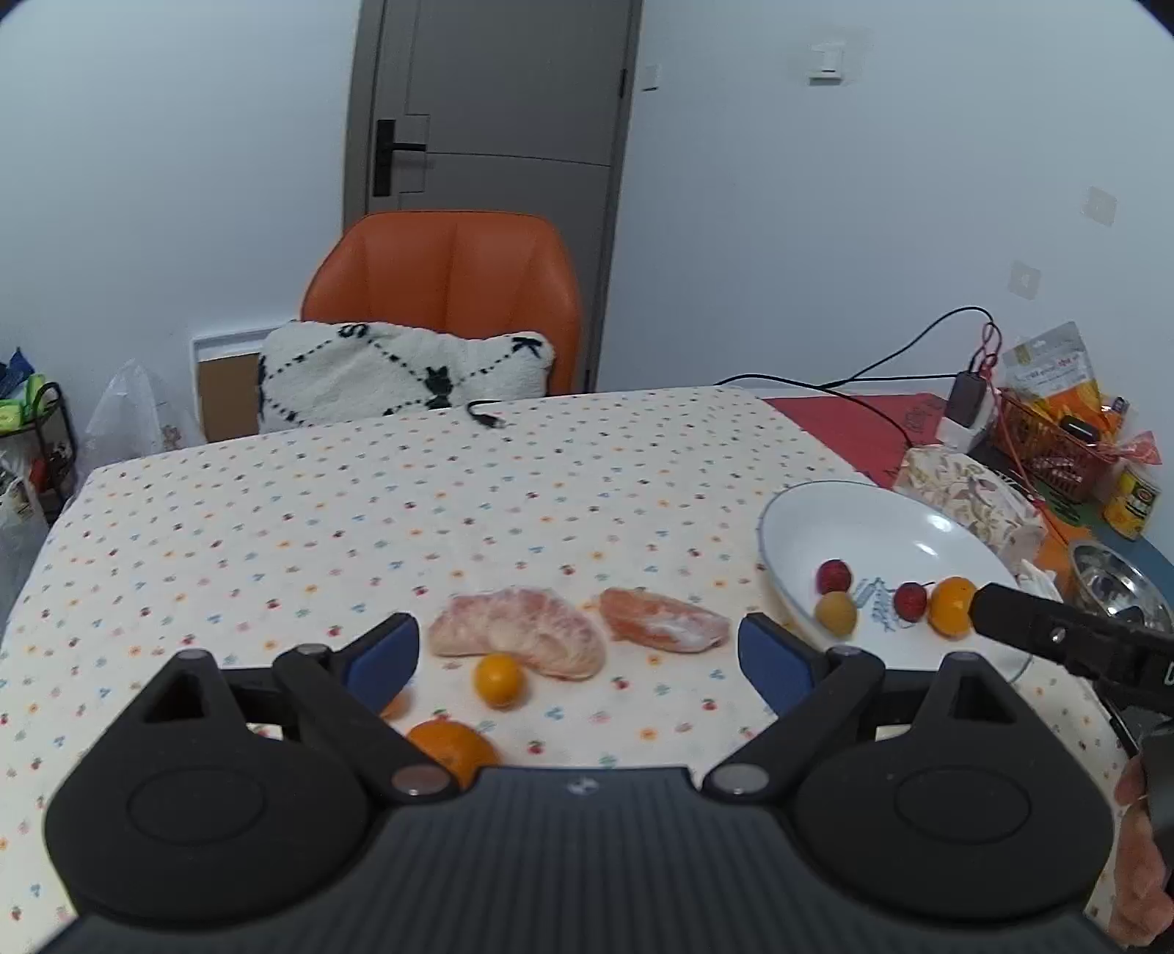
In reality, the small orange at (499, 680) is 1.0 inches wide.
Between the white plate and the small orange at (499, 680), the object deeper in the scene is the white plate.
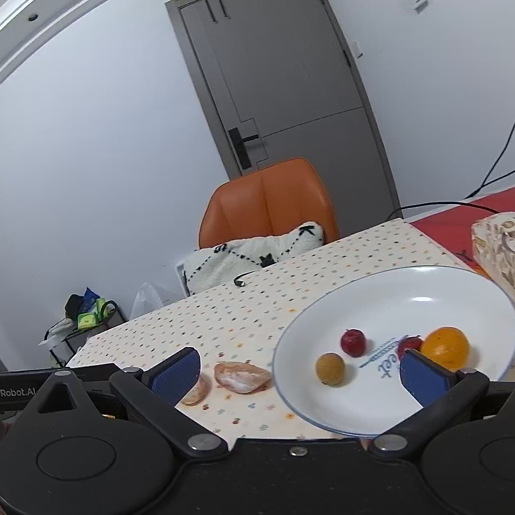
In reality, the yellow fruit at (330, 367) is 1.0 inches wide.
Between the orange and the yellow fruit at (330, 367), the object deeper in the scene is the yellow fruit.
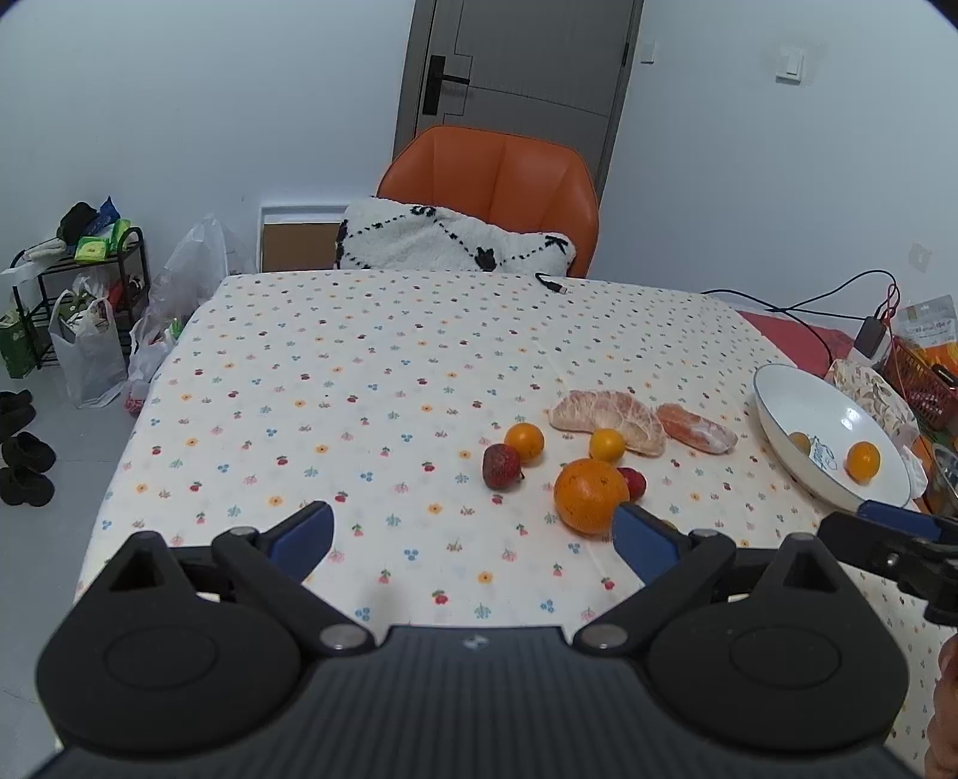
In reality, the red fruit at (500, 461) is 0.9 inches wide.
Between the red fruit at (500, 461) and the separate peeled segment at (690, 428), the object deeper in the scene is the separate peeled segment.
